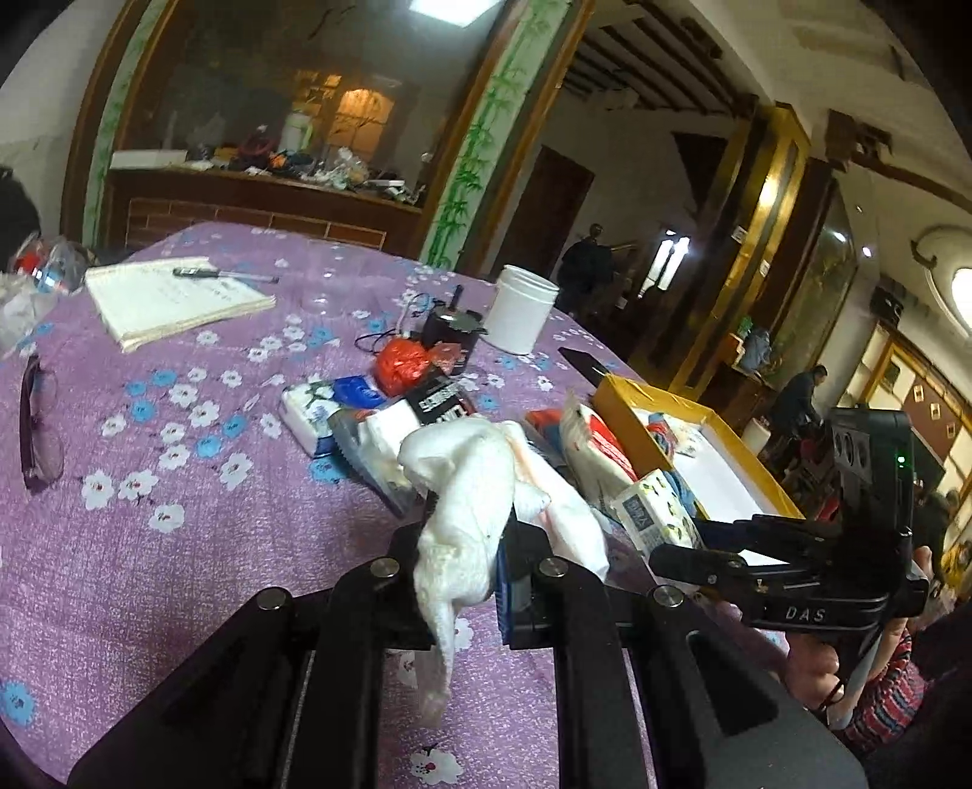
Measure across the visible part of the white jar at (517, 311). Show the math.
Physical span ≈ 7.7 cm
Edges: (492, 300), (544, 324)
Span in pixels = √((544 - 492)² + (324 - 300)²) = 57 px
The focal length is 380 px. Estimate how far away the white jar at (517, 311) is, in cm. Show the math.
Distance = focal length × physical span / span in pixels = 380 × 7.7 / 57 = 51.3 cm
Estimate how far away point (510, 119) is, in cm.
117.9
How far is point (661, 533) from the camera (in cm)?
17.8
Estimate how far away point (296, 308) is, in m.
0.386
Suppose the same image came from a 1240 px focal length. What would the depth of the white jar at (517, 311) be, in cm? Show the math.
Distance = focal length × physical span / span in pixels = 1240 × 7.7 / 57 = 167.5 cm
